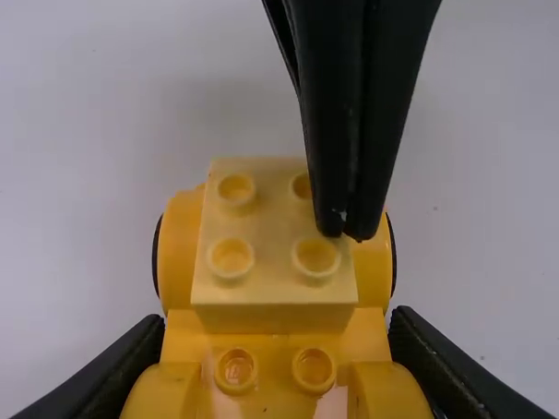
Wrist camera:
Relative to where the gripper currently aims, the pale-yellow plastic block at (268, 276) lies 0.001 m left and 0.030 m up.
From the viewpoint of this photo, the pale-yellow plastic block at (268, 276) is 0.069 m away.
